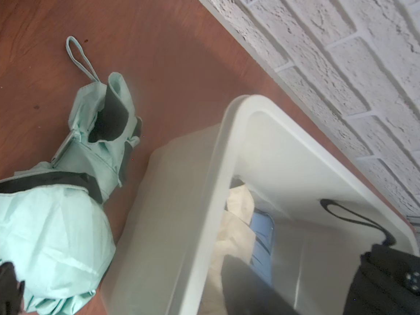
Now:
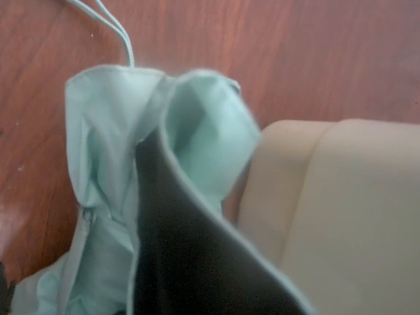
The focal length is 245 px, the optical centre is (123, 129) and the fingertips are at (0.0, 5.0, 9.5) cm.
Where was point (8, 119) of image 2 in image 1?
[43, 104]
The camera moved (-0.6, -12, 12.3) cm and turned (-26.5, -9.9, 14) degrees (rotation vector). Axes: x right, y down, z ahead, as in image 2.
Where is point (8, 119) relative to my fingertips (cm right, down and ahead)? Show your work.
Same point in image 1: (43, 104)
Lens distortion: small
Without the rotation = (43, 104) rotated by (26.5, 9.9, -14) degrees = (61, -2)
Disparity in y = -2 - 119 = -121 px
Pixels from centre = -2 - 129 = -131 px
Depth = (focal length × move down - pixels from centre × move ahead) / disparity = (245 × (-12) - (-131) × 12.3) / (-121) = (-2940 - (-1611.3)) / (-121) = -1328.7 / (-121) = 11.0 cm
Right of the camera = (x - centre x) × depth / focal length = (8 - 123) × 11.0 / 245 = -5.2 cm
Down from the camera = (y - centre y) × depth / focal length = (119 - 129) × 11.0 / 245 = -0.4 cm
Offset = (right, down, depth) - fingertips = (-5.2, -0.4, 11.0) - (0.0, 5.0, 9.5) = (-5.2, -5.4, 1.5) cm
Would the fingertips close on that exact spot? no
